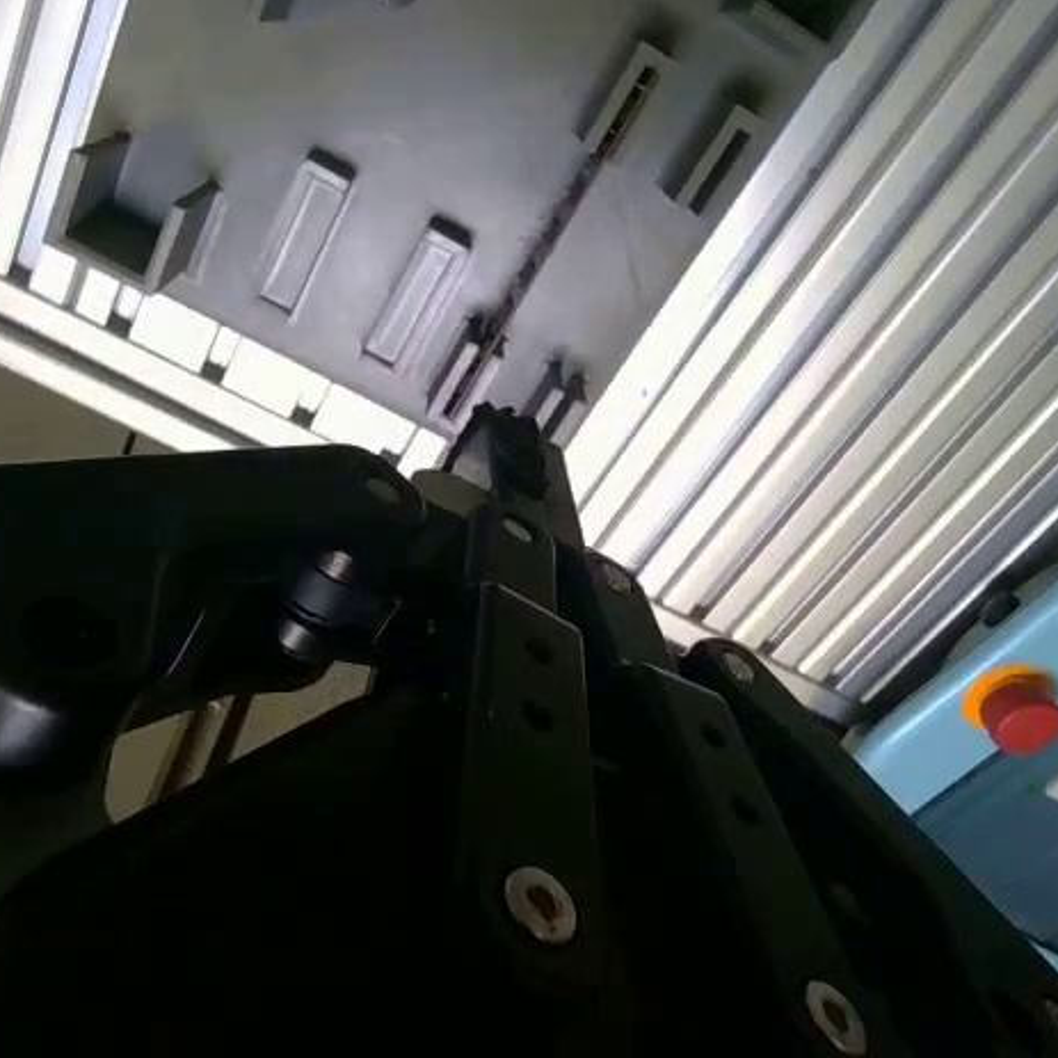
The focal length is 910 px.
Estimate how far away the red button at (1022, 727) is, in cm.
38.8
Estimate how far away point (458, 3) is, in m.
0.287
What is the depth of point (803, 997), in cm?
6.5
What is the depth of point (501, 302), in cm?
33.5
